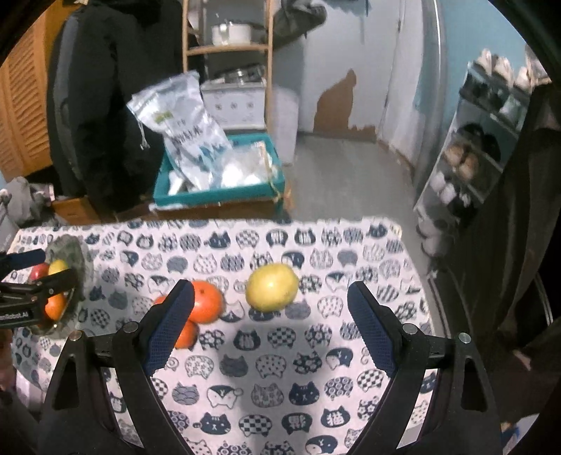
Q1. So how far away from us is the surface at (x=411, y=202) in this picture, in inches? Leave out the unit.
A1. 43.0

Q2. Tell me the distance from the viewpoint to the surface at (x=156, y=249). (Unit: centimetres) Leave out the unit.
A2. 36.7

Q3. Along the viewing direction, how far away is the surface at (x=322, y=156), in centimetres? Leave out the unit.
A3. 136.6

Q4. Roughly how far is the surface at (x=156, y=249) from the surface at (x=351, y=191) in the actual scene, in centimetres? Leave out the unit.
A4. 102.8

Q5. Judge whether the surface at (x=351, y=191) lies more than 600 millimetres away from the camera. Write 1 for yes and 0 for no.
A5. 1

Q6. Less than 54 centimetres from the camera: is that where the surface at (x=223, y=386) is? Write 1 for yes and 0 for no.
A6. 1

